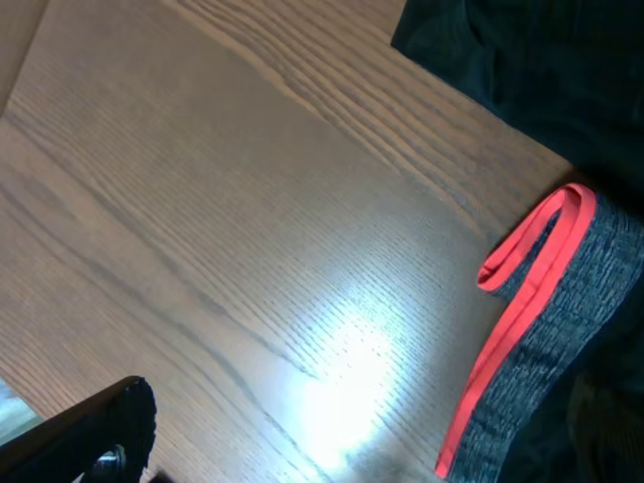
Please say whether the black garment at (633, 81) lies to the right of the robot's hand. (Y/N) Y.
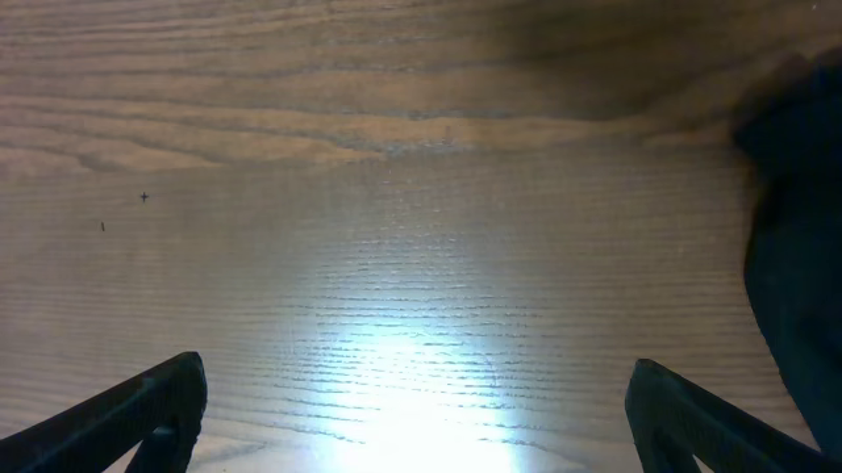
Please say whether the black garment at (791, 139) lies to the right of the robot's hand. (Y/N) Y.
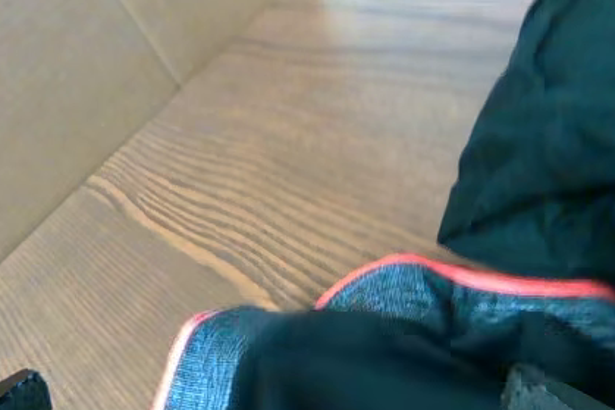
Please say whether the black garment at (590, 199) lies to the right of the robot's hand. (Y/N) Y.
